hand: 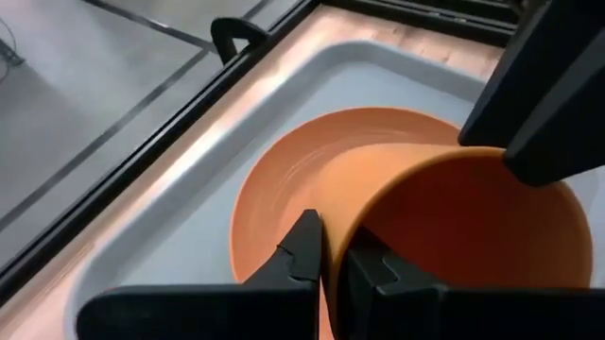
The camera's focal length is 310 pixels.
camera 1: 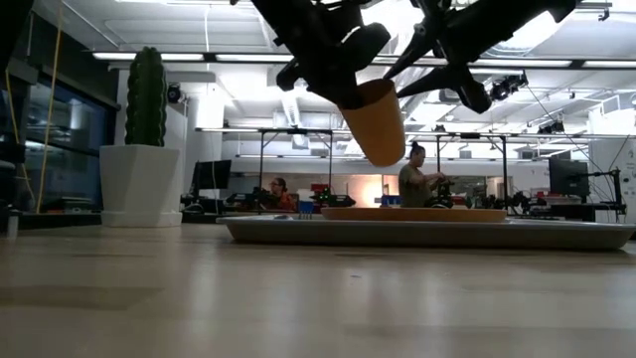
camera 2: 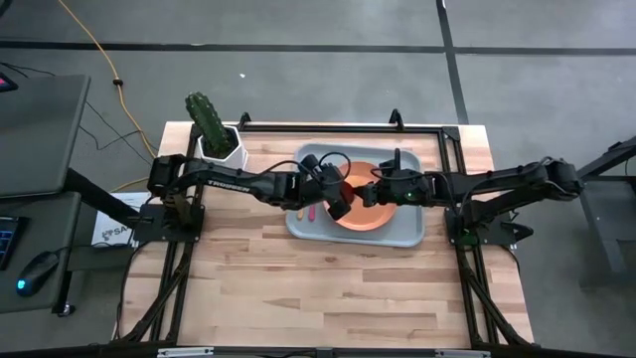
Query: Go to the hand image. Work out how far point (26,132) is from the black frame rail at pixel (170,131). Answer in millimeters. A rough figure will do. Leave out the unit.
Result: 1912
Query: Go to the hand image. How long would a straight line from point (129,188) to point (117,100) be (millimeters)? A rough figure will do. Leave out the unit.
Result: 1651
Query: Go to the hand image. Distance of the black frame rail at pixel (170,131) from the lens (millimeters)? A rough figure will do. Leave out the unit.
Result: 369
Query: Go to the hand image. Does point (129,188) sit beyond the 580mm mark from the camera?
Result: no
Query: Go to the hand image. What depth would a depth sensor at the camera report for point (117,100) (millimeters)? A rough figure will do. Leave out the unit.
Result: 1703
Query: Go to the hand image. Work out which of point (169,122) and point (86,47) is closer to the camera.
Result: point (169,122)
